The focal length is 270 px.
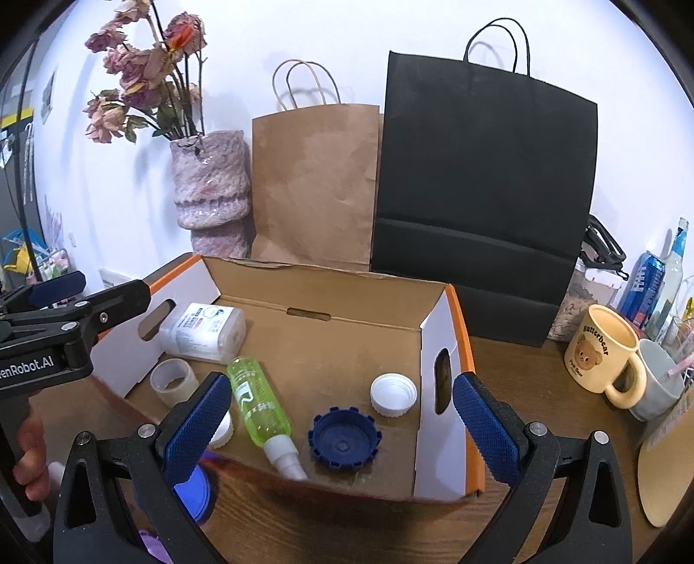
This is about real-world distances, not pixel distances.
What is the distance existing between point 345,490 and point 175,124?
47.5 cm

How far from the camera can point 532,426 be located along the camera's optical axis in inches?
2.41

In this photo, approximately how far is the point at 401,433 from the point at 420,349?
11.0 centimetres

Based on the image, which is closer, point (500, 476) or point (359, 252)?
point (500, 476)

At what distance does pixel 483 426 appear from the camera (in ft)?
0.248

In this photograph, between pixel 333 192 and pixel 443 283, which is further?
pixel 333 192

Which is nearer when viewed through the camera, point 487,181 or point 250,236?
point 487,181

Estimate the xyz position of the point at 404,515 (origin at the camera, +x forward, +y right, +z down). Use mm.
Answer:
(121, 39, 140)

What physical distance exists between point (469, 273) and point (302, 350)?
0.205m

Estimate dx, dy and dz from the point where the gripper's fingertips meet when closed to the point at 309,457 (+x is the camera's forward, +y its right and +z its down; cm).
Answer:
(4.7, -2.7, 8.9)

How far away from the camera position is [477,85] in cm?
18.3

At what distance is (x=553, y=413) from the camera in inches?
7.58

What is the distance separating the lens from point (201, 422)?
7.5 centimetres

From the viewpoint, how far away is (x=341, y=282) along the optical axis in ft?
0.995

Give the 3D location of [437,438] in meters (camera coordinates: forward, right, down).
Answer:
(0.161, 0.067, 0.103)

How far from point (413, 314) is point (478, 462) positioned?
0.678ft

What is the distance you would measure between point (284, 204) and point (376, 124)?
17.0 cm

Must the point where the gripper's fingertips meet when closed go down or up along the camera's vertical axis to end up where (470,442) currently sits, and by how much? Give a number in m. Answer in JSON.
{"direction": "down", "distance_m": 0.049}

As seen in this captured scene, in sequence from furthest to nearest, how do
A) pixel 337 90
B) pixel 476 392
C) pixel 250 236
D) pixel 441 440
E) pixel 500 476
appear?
pixel 250 236 → pixel 337 90 → pixel 441 440 → pixel 476 392 → pixel 500 476

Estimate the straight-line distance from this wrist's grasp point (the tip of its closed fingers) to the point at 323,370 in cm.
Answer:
13.6

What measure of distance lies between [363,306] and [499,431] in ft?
0.825

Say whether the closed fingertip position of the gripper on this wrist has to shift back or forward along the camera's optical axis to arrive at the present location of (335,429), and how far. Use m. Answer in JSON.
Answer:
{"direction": "forward", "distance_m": 0.061}

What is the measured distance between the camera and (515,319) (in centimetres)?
28.0

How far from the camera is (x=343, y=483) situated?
15.9 centimetres

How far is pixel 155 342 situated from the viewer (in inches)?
9.50

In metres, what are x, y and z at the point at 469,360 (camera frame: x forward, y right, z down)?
(0.174, 0.092, 0.049)

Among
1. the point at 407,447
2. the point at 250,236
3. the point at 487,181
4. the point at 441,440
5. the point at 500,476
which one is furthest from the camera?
the point at 250,236
